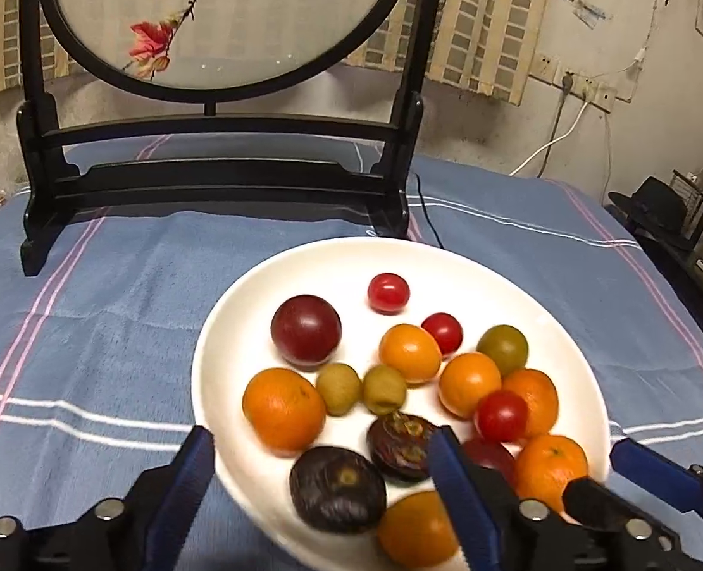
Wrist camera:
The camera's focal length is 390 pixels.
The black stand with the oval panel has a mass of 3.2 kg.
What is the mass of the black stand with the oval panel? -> 3.2 kg
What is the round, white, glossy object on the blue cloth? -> It is a white plate holding an assortment of fruit.
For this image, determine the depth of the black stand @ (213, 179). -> The black stand @ (213, 179) sits about 33.4 cm away.
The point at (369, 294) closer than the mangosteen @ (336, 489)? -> No.
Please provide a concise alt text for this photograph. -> A robotic gripper is positioned over assorted fruit on a tabletop, with a dark decorative stand behind it.
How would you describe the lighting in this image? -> The scene is lit by indoor lighting that produces bright highlights on the shiny surfaces of the fruit.
